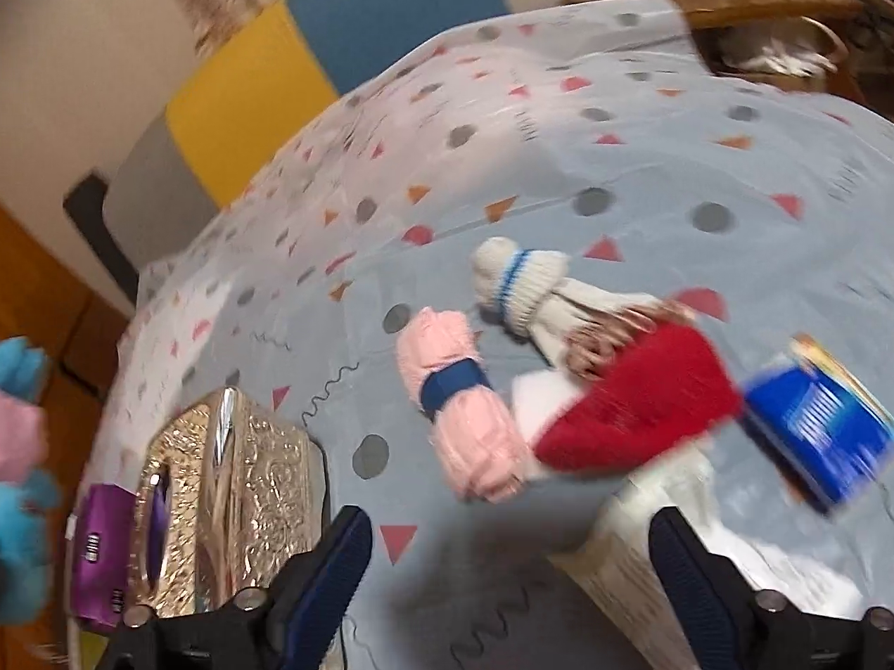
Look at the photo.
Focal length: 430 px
how wide would u say the red fuzzy sock is
Close to 43 mm.

If you measured straight from the embossed gold tissue box at (238, 484) to the white plastic packet at (627, 564) with a ruler, what would you get?
Roughly 199 mm in a straight line.

How far are the patterned bedspread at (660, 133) and the blue tissue pack at (821, 428) from each other?
Around 304 mm.

Please tell me whether the white plastic packet or the patterned bedspread is farther from the camera.
The patterned bedspread is further away.

